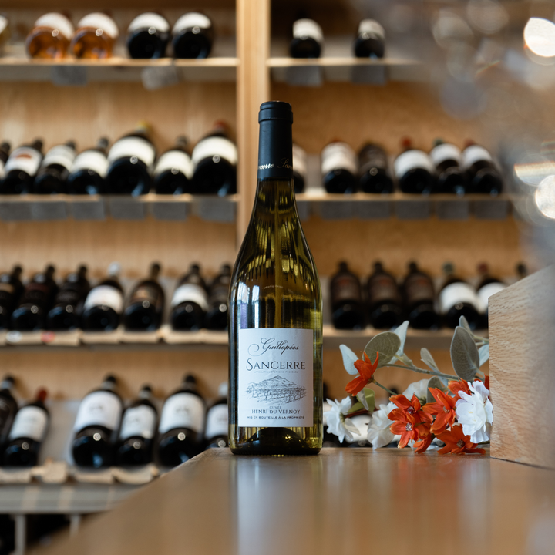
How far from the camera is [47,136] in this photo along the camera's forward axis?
6.64ft

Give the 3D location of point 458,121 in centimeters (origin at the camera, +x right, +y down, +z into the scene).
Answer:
(7, -6, 23)

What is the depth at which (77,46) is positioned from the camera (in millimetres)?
1815

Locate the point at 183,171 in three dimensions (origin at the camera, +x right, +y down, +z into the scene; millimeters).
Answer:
(-255, -288, 1746)

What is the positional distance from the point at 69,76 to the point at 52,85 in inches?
11.8

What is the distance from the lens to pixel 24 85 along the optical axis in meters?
2.03

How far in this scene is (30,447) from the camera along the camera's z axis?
65.9 inches

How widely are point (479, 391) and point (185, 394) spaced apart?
4.30 feet

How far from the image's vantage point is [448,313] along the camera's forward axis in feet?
5.48

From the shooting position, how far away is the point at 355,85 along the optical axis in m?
1.99

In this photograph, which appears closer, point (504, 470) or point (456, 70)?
point (456, 70)

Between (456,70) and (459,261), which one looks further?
(459,261)

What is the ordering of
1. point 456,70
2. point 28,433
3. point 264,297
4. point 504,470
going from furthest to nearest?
1. point 28,433
2. point 264,297
3. point 504,470
4. point 456,70

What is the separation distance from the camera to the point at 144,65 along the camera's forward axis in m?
1.76

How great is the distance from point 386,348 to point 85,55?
164 centimetres

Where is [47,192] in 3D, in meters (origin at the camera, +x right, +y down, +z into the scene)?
(-0.65, -0.24, 1.81)

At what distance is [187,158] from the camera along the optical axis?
182 cm

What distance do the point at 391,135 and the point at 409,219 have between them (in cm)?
35

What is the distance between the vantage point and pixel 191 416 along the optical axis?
1.62 meters

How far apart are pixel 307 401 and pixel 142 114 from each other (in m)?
1.68

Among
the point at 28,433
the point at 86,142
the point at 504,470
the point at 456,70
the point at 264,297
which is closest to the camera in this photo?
the point at 456,70

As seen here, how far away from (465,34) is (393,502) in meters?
0.16

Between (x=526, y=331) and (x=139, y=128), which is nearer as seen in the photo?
(x=526, y=331)
